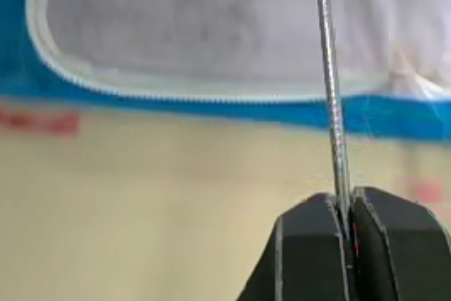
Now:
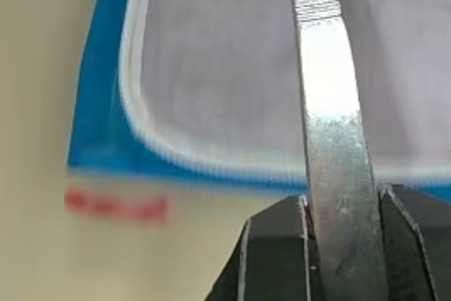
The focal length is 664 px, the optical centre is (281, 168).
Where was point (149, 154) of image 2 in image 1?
[57, 80]
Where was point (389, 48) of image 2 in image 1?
out of view
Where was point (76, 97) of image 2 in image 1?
out of view
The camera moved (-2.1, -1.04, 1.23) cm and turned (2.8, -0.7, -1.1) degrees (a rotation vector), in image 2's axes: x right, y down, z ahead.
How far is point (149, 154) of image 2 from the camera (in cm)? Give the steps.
In image 1: (57, 80)
Lens distortion: small
Corrected for the turn = (57, 80) rotated by (-2.8, 0.7, 1.1) degrees = (69, 109)
Parallax in x = 69 − 149 = -80 px
Pixels from centre = 69 − 281 = -212 px
Depth = (focal length × move right − pixels from centre × move ahead) / parallax = (664 × (-2.1) − (-212) × 1.23) / (-80) = (-1394.4 − (-260.76)) / (-80) = -1133.64 / (-80) = 14.2 cm
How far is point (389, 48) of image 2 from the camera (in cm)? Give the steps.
In image 1: out of view, so can't triangulate
Depth ≈ 15.0 cm
